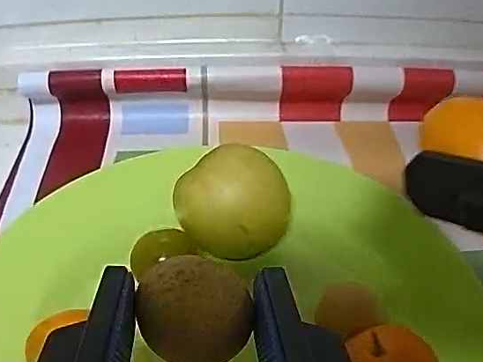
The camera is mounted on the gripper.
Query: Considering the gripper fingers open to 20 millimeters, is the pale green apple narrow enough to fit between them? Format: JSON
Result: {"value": false}
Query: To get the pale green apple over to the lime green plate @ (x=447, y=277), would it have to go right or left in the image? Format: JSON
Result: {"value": "right"}
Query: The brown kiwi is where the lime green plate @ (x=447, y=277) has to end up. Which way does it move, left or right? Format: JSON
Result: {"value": "left"}
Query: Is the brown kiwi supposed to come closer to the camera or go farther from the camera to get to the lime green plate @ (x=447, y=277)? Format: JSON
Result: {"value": "farther"}
